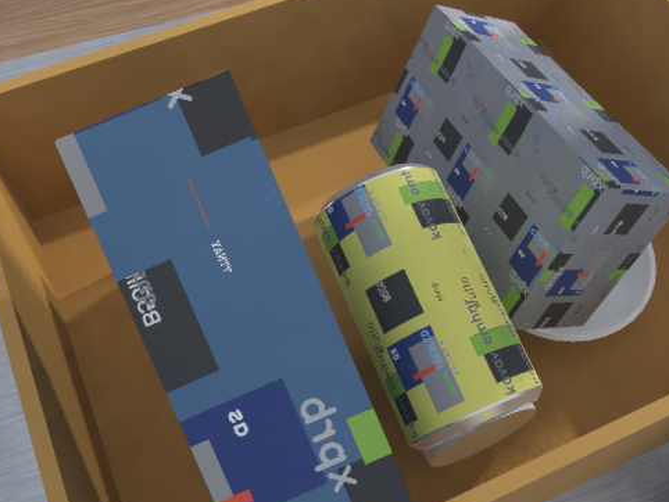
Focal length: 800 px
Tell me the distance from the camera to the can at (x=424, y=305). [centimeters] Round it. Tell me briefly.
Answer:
Close to 35cm.
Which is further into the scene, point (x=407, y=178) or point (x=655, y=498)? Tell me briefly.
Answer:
Point (x=655, y=498), by depth.
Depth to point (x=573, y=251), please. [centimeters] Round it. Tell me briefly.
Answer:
Looks like 37cm.
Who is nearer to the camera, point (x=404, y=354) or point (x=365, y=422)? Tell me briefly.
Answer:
Pretty sure it's point (x=365, y=422).
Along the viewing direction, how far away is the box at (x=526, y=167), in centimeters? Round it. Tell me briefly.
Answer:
Maybe 38cm.
